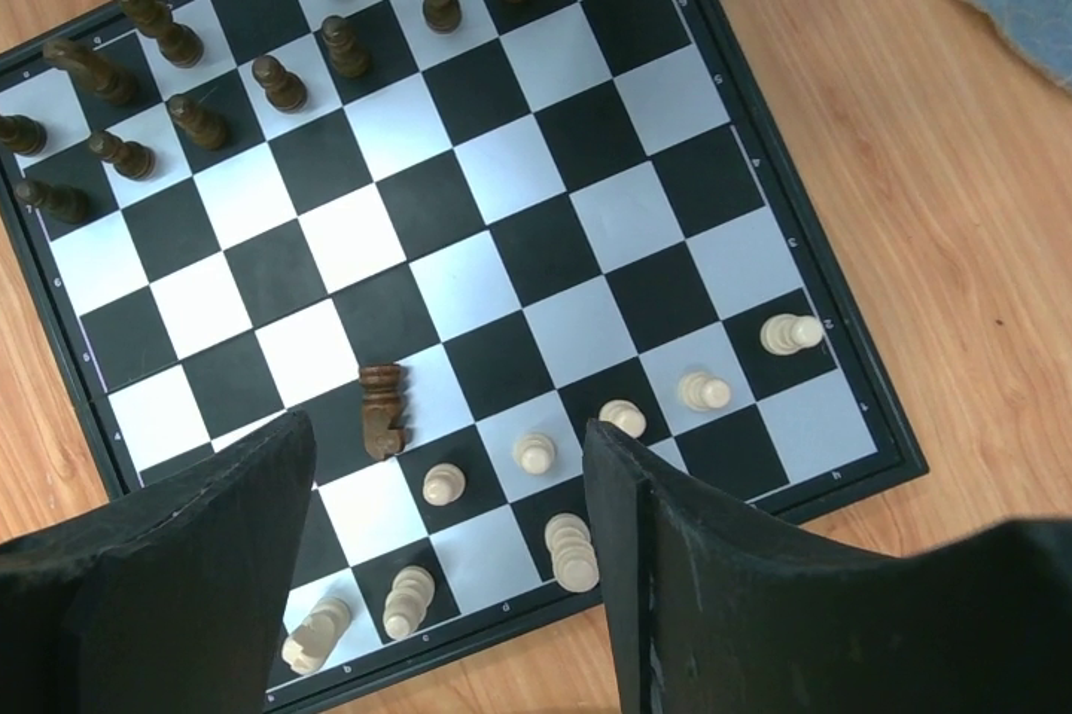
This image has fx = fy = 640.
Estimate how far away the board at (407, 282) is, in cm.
26.6
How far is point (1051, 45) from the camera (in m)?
0.253
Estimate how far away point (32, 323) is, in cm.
29.9
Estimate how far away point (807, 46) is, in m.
0.275
